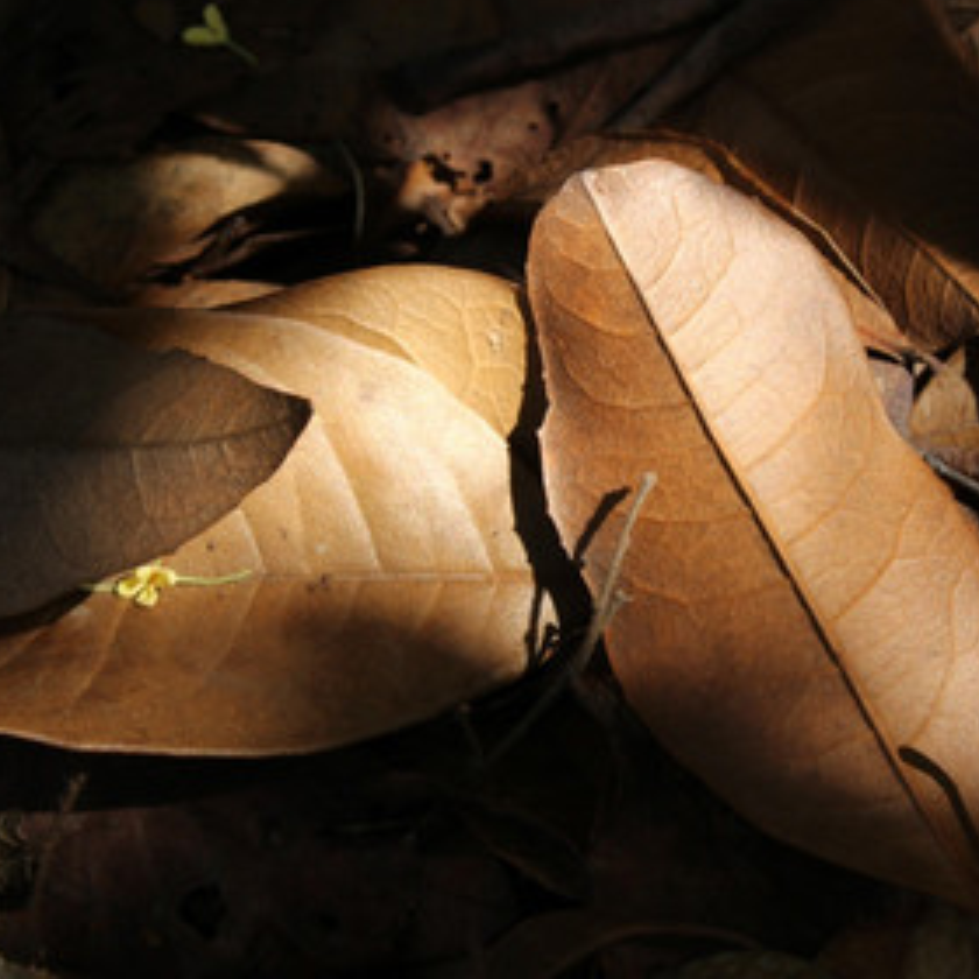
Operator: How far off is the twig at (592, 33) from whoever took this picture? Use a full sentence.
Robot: In camera coordinates, the twig at (592, 33) has a depth of 321 millimetres.
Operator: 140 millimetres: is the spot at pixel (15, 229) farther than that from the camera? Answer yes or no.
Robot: Yes.
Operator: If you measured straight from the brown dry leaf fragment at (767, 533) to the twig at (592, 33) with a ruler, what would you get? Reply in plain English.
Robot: Straight-line distance, the brown dry leaf fragment at (767, 533) to the twig at (592, 33): 88 millimetres.
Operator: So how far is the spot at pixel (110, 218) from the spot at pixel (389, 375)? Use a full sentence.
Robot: The direct distance between the spot at pixel (110, 218) and the spot at pixel (389, 375) works out to 64 millimetres.
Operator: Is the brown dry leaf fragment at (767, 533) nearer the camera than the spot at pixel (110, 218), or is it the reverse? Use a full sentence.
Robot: Comparing the brown dry leaf fragment at (767, 533) with the spot at pixel (110, 218), the nearer to the camera is the brown dry leaf fragment at (767, 533).
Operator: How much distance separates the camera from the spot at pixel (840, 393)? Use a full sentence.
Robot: The picture puts the spot at pixel (840, 393) at a depth of 272 millimetres.
